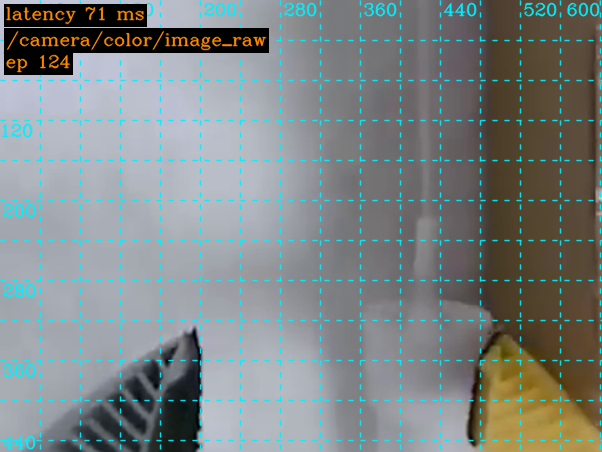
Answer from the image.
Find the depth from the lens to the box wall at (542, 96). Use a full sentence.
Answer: The depth of the box wall at (542, 96) is 11.7 centimetres.
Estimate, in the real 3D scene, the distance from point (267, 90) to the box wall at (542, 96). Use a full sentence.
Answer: The segment joining point (267, 90) and the box wall at (542, 96) has a length of 5.3 centimetres.
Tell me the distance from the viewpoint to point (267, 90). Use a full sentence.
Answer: Looking through the camera, point (267, 90) is about 14.6 centimetres away.
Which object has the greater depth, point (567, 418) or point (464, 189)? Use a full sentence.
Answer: Out of point (567, 418) and point (464, 189), the one further from the camera is point (464, 189).
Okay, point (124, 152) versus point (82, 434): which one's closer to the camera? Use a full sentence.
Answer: Of point (82, 434) and point (124, 152), the one nearer the lens is point (82, 434).
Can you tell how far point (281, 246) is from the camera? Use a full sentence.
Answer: In camera coordinates, point (281, 246) has a depth of 14.8 centimetres.
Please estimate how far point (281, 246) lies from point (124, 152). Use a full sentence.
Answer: The estimated distance from point (124, 152) to point (281, 246) is 3.6 centimetres.
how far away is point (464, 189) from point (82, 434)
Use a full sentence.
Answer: The straight-line distance between point (82, 434) and point (464, 189) is 8.8 centimetres.
